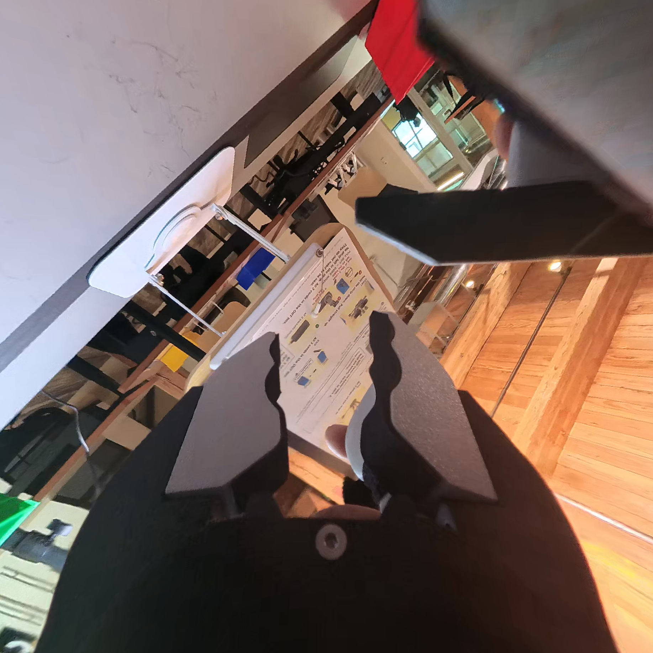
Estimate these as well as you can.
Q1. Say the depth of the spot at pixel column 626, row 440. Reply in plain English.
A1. The depth is 2.03 m.

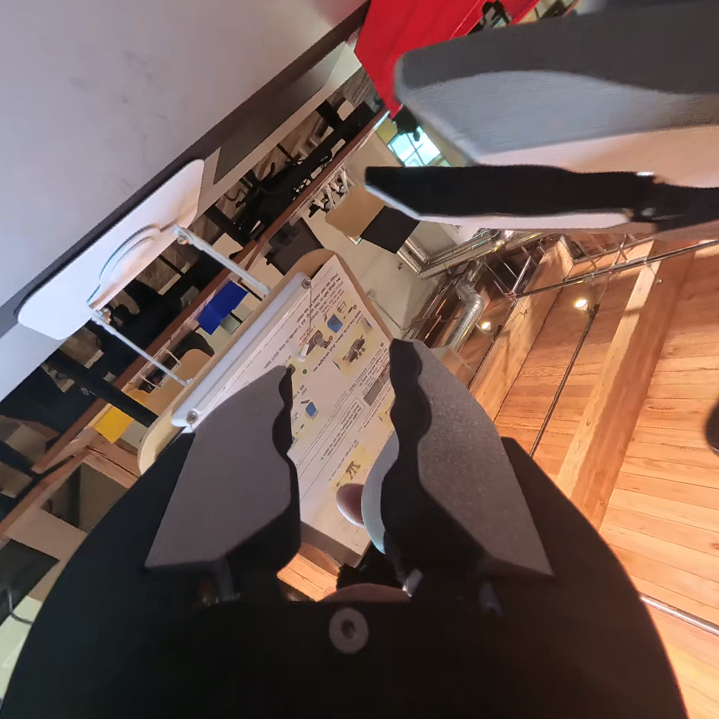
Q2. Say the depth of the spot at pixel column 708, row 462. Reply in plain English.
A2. The depth is 2.30 m.

